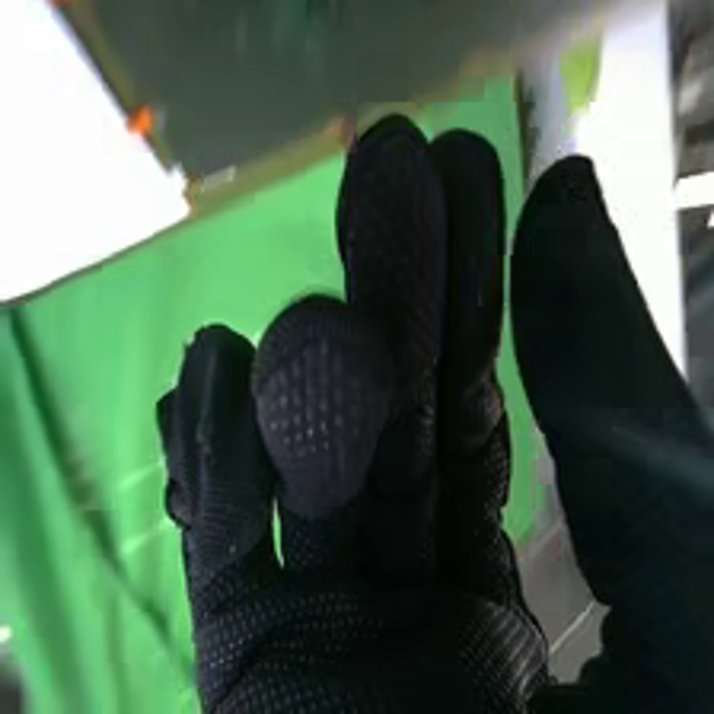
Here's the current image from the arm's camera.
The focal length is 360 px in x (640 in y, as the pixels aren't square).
the spot at (141, 683) observed depth (cm) ... 118.6
camera depth of the spot at (17, 508) (cm) ... 105.0
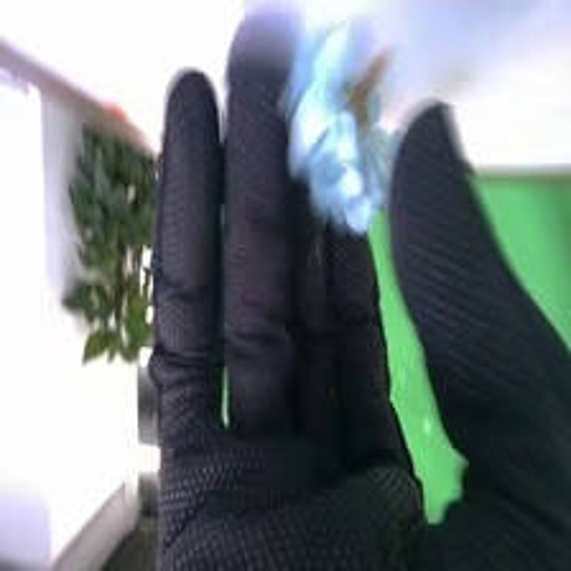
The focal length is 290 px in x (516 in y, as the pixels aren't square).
the spot at (47, 434) observed depth (cm) ... 229.3
camera depth of the spot at (65, 202) (cm) ... 228.8
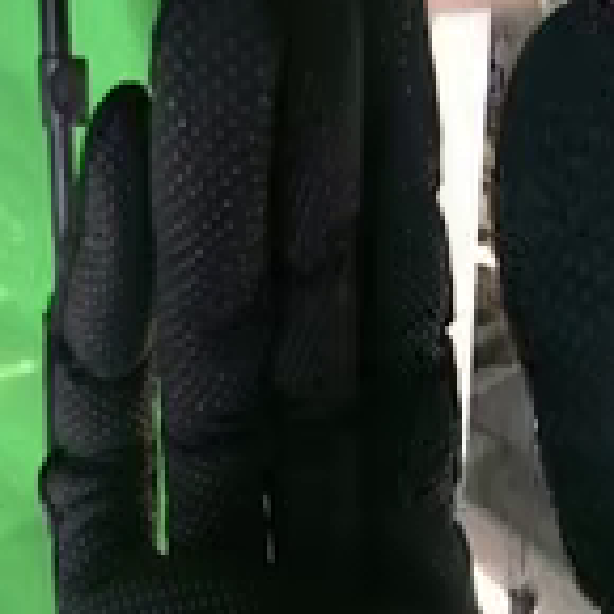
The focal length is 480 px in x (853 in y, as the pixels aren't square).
the spot at (65, 107) observed depth (cm) ... 35.6
camera depth of the spot at (23, 48) (cm) ... 95.7
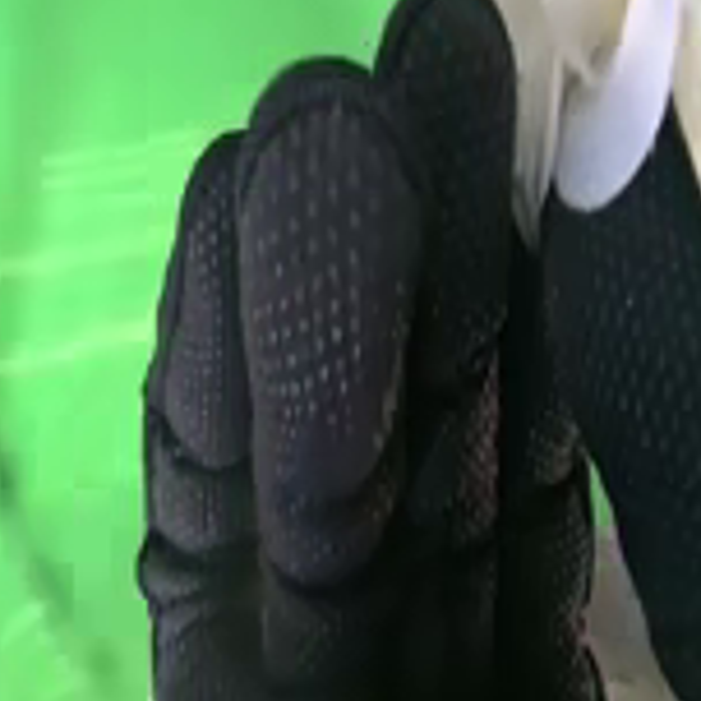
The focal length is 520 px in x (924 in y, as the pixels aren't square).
the spot at (154, 223) observed depth (cm) ... 111.8
camera depth of the spot at (223, 80) (cm) ... 107.7
